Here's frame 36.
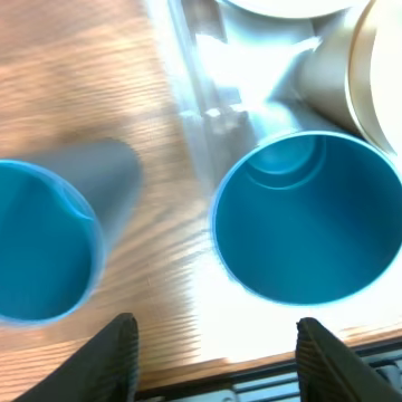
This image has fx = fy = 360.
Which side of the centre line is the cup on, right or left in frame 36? left
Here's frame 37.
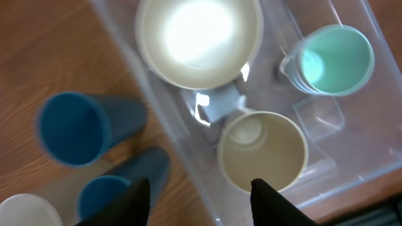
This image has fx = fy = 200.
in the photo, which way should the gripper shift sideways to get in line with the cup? right
